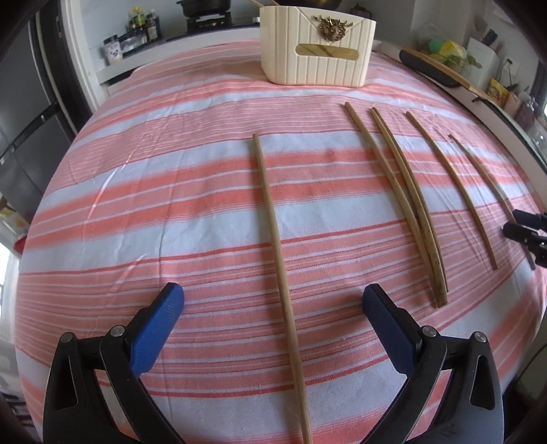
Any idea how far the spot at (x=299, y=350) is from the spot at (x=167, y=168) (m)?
0.167
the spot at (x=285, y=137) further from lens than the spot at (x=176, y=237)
yes
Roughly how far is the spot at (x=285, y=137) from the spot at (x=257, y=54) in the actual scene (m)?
0.369
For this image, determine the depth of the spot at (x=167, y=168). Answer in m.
0.163
